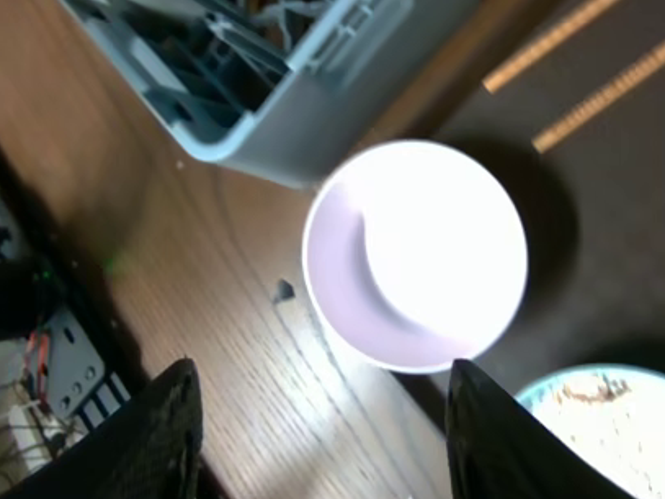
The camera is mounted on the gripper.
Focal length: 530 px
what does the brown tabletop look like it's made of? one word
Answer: Wood
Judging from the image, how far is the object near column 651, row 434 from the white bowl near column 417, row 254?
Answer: Between the object near column 651, row 434 and the white bowl near column 417, row 254, the distance is 14.7 cm.
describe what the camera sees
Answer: A pale bowl sits on a wooden surface between two black gripper fingers, with a grey bin of items above it, a stained light dish at lower right and some electronics at the left edge.
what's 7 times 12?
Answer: It's 84
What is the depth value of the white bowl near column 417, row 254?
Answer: Looking through the camera, the white bowl near column 417, row 254 is about 32.2 cm away.
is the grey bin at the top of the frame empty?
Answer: No, the grey bin has items in it.
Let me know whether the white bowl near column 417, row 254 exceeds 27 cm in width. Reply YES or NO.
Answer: NO
